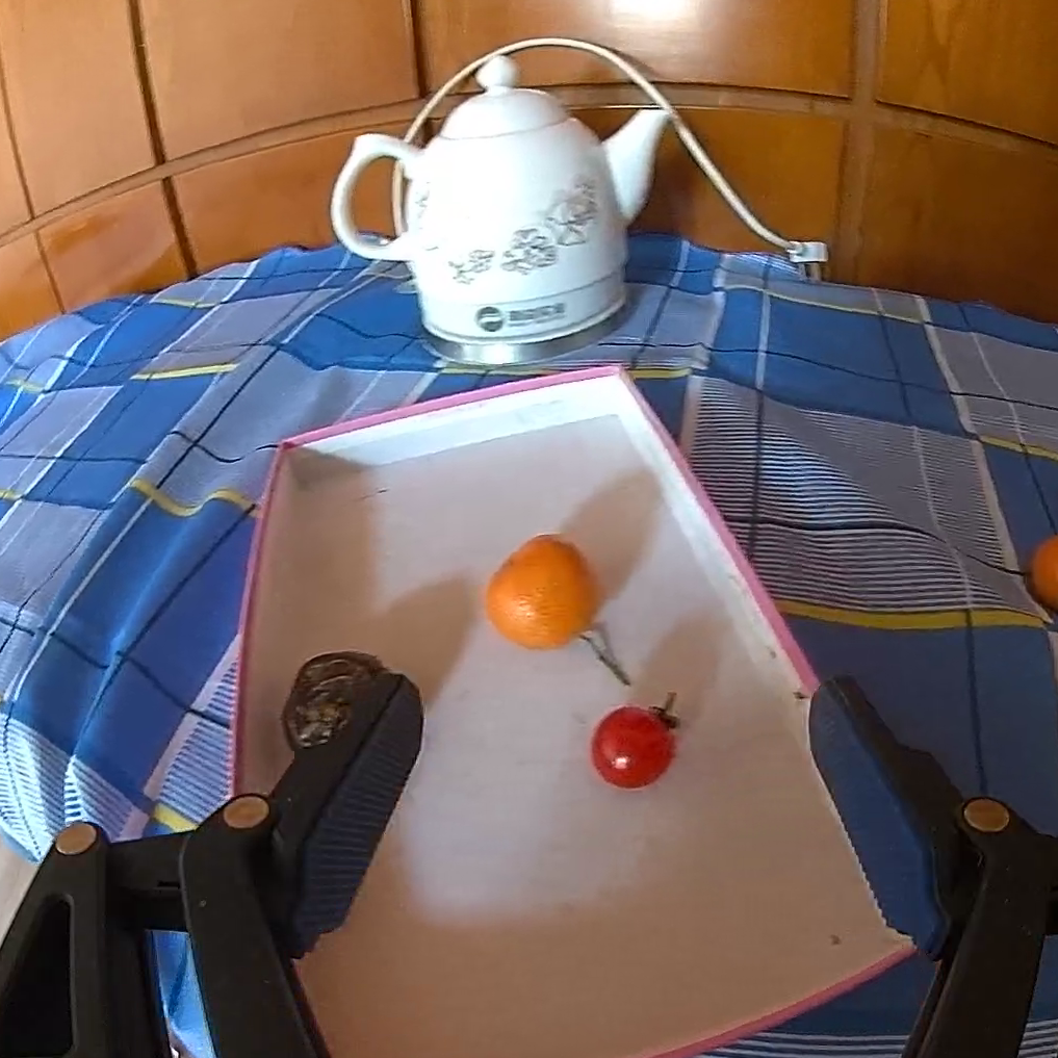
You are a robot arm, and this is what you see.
| the small red fruit located at (633, 746) span across | 2.5 cm |
| the orange located at (541, 595) physical width | 3.8 cm |
| the white ceramic kettle located at (517, 205)/the small red fruit located at (633, 746) farther from lens | The white ceramic kettle |
| line length the orange located at (541, 595) to the small red fruit located at (633, 746) | 6.1 cm |
